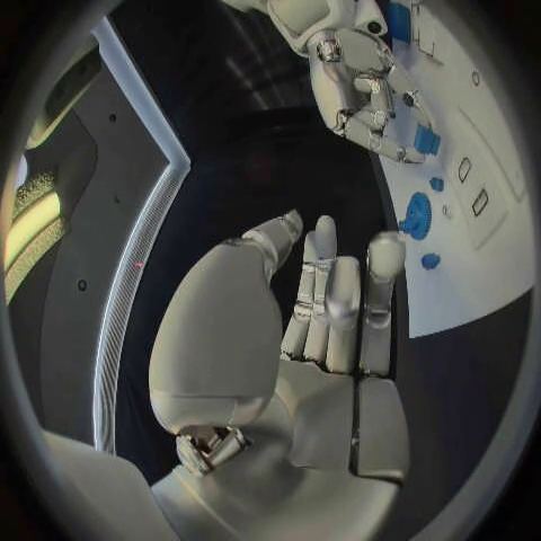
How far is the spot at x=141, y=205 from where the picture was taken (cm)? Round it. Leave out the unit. 112
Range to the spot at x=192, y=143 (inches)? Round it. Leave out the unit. 58
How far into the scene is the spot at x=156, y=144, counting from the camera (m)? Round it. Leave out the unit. 1.19
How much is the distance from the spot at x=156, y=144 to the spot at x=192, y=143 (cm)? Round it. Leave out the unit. 45
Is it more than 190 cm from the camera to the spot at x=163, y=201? no
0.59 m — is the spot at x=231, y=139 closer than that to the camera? no
